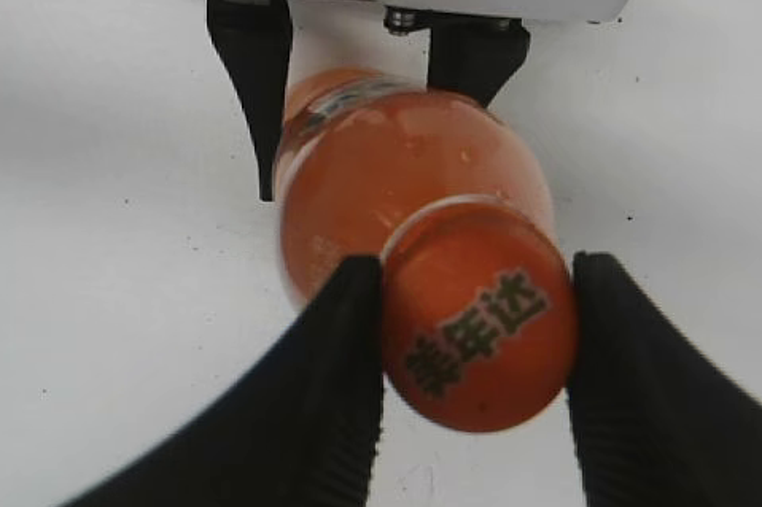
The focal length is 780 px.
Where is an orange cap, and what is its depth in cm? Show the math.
Position in the image: (478, 323)
Endpoints: (479, 201), (479, 431)
Apparent size = 431 − 201 = 230 px
Actual size ≈ 3.3 cm
Depth = focal length × actual size ÷ apparent size = 780 × 3.3 ÷ 230 = 11.2 cm
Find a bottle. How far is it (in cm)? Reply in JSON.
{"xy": [400, 172], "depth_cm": 14.5}
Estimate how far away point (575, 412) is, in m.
0.112
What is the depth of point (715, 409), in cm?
7.8
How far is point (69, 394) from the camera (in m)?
0.333
